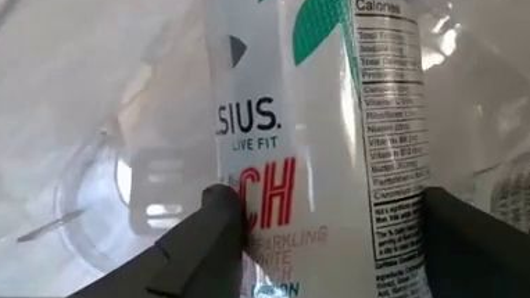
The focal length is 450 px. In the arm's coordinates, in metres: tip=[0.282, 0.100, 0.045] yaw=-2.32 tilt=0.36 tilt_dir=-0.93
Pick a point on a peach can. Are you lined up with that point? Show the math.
Peach can: at (308, 89)
Going straight down, the gripper lands at: (340, 211)
Offset right in the picture ≈ -0.008 m
Offset up in the picture ≈ 0.028 m
Picture right, in the arm's axes = (cos(yaw), sin(yaw)) = (cos(-2.32), sin(-2.32)) = (-0.681, -0.732)
Picture up, in the arm's axes = (-sin(yaw), cos(yaw)) = (0.732, -0.681)
Move = offset right * picture right + offset up * picture up = -0.008 * (-0.681, -0.732) + 0.028 * (0.732, -0.681) = (0.026, -0.013) m
Goal = tip + move = (0.282, 0.100) + (0.026, -0.013) = (0.308, 0.087) m
Length of the move = sqrt(0.026^2 + (-0.013)^2) = 0.029 m
Lined up (within 0.02 m)? 0.029 >= 0.02, so no
